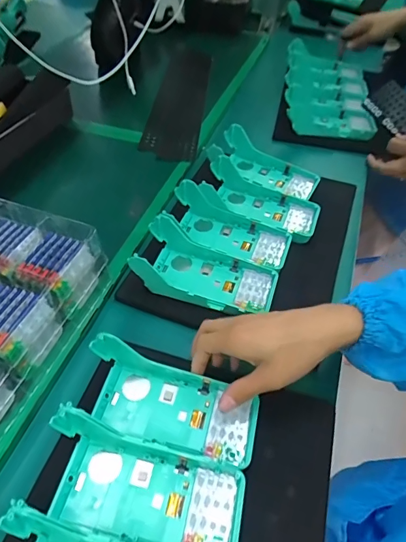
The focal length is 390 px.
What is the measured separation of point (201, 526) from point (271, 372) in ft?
0.45

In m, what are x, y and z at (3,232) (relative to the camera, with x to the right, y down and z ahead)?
(-0.227, -0.044, 0.445)

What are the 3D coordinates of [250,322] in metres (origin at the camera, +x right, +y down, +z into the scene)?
(0.045, 0.049, 0.370)

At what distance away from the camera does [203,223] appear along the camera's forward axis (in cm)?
55.3

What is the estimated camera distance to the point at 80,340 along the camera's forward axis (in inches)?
16.89

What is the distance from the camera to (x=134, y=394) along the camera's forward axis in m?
0.40

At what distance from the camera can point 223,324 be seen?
385mm

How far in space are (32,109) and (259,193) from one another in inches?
15.71

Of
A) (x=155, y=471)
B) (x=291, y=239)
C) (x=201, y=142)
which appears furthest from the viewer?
(x=201, y=142)

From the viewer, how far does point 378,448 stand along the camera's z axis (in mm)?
1086

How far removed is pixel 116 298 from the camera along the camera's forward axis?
1.591ft

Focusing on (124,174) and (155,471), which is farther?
(124,174)

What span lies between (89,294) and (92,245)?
6.0 centimetres

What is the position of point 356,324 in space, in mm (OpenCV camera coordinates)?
(137, 48, 349)

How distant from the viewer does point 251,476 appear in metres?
0.34

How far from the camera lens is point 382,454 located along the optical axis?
1.08 meters

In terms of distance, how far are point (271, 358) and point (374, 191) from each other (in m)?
0.60

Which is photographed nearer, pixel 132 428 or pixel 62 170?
pixel 132 428

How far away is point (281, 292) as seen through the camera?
49.5cm

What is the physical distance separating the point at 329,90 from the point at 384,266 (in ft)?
1.32

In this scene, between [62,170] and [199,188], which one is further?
[62,170]

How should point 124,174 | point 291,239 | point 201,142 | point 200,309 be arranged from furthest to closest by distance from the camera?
point 201,142, point 124,174, point 291,239, point 200,309

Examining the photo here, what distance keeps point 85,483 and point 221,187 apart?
16.98 inches
